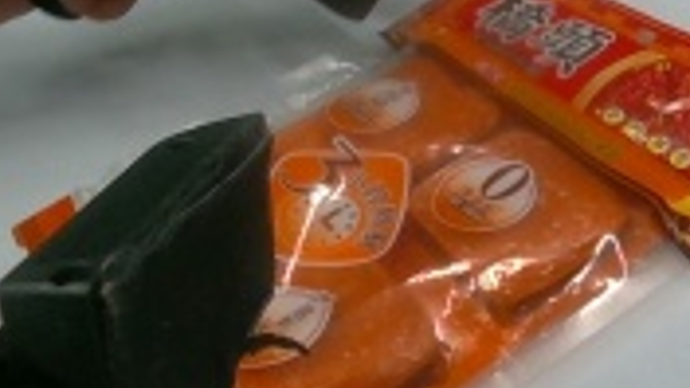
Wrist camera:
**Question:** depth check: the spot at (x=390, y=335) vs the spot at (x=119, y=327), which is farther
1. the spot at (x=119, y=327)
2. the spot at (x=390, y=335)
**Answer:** 2.

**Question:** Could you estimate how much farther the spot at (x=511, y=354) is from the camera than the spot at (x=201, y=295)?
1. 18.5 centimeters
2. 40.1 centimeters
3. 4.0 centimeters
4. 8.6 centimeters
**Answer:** 1.

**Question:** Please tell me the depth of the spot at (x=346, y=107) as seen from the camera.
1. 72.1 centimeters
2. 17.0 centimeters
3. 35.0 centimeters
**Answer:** 3.

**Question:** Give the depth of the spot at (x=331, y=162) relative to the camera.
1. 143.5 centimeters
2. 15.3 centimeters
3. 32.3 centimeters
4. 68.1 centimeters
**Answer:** 3.

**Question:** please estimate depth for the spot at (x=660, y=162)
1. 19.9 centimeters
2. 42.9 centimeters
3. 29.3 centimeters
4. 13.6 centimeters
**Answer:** 3.

